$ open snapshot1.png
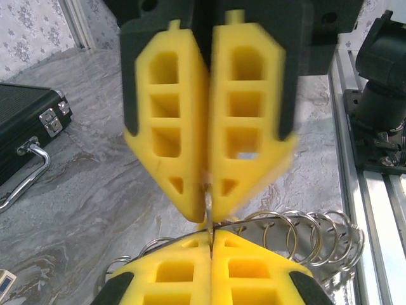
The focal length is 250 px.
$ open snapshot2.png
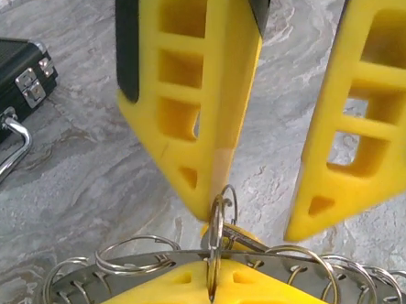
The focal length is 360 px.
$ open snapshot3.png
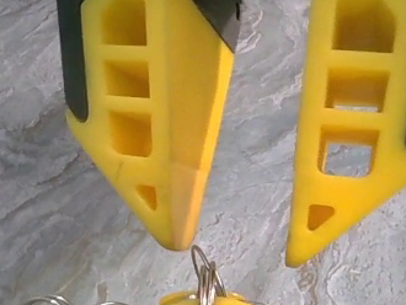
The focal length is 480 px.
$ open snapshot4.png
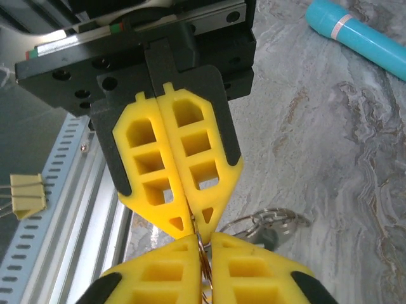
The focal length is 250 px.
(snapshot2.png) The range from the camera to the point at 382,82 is 67 mm.
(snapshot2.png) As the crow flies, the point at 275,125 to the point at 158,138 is 286 mm.
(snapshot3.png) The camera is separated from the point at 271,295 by 276 mm.
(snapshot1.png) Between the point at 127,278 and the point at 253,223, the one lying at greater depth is the point at 253,223.
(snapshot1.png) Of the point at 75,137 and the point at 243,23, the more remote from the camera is the point at 75,137.
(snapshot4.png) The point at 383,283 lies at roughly 218 mm from the camera.
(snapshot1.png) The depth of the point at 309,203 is 288 mm.
